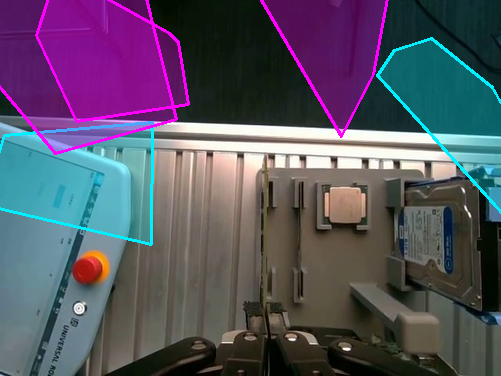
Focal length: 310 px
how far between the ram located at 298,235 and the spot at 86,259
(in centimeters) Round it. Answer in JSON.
{"value_cm": 24}
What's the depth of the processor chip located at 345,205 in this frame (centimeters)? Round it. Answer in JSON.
{"value_cm": 37}
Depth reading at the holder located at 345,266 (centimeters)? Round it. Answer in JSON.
{"value_cm": 38}
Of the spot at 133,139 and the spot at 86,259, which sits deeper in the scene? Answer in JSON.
{"value": "spot at 133,139"}
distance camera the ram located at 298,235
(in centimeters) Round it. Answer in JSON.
{"value_cm": 38}
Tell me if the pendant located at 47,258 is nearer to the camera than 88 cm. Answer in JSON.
{"value": true}
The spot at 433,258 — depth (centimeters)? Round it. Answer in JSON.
{"value_cm": 29}
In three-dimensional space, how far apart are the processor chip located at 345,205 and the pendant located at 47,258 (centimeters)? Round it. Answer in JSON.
{"value_cm": 36}
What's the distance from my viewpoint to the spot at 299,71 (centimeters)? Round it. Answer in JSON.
{"value_cm": 126}
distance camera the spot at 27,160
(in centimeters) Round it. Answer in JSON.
{"value_cm": 37}
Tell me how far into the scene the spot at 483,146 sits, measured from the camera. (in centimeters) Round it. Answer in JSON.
{"value_cm": 39}
